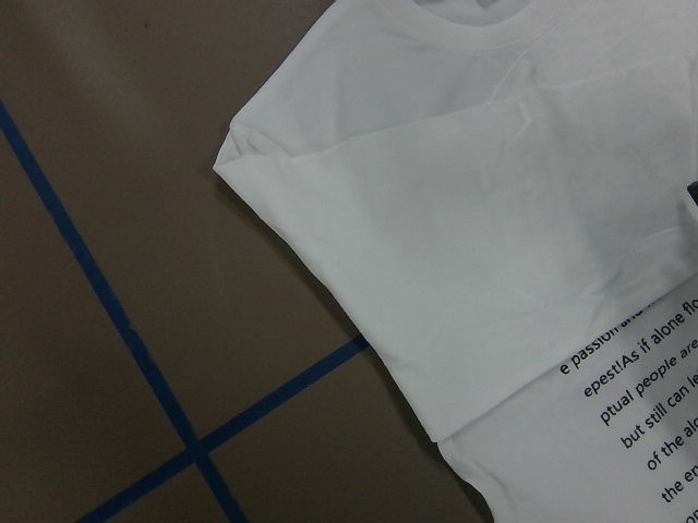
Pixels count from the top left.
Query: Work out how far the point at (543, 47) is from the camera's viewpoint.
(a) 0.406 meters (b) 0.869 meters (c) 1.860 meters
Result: (a) 0.406 meters
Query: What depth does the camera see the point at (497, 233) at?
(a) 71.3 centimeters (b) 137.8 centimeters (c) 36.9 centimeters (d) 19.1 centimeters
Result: (c) 36.9 centimeters
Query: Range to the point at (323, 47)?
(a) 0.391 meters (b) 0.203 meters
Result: (a) 0.391 meters
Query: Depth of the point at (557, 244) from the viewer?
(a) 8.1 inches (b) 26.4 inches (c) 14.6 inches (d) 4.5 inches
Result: (c) 14.6 inches
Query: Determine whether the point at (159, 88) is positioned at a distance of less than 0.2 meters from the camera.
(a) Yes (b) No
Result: (b) No
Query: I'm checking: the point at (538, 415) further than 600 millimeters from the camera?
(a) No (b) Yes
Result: (a) No
